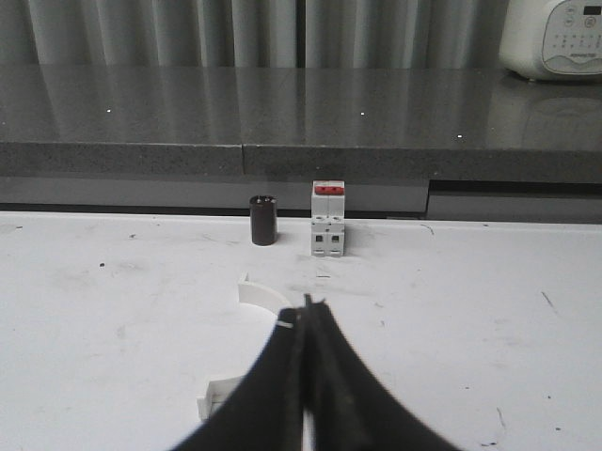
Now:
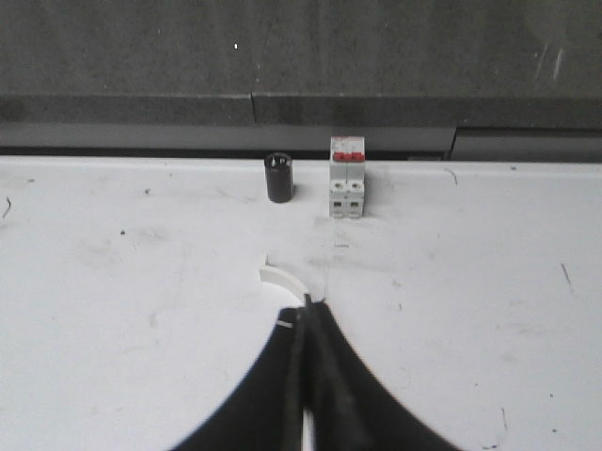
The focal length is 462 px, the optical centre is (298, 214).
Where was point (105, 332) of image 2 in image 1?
[68, 341]
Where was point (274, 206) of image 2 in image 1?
[257, 247]
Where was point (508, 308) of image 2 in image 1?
[494, 325]
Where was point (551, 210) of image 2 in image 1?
[526, 254]
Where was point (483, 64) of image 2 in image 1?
[448, 133]
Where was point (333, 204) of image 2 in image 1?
[315, 238]
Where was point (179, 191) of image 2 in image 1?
[164, 235]
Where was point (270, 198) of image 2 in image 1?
[254, 242]
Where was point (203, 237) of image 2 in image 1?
[184, 268]
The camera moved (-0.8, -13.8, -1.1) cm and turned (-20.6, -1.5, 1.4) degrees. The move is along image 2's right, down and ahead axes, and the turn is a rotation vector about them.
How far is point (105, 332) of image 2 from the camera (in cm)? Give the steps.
In image 1: (68, 341)
Lens distortion: small
Without the rotation = (68, 341) rotated by (20.6, 1.5, -1.4) degrees = (91, 176)
Parallax in y = 176 - 332 = -156 px
Pixels from centre = 176 - 214 = -38 px
Depth = (focal length * move down - pixels from centre * move ahead) / parallax = (462 * (-13.8) - (-38) * (-1.1)) / (-156) = (-6375.6 - 41.8) / (-156) = -6417.4 / (-156) = 41.1 cm
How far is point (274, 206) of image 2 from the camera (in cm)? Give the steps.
In image 1: (257, 247)
Lens distortion: small
Without the rotation = (257, 247) rotated by (20.6, 1.5, -1.4) degrees = (267, 78)
Parallax in y = 78 - 206 = -128 px
Pixels from centre = 78 - 214 = -136 px
Depth = (focal length * move down - pixels from centre * move ahead) / parallax = (462 * (-13.8) - (-136) * (-1.1)) / (-128) = (-6375.6 - 149.6) / (-128) = -6525.2 / (-128) = 51.0 cm
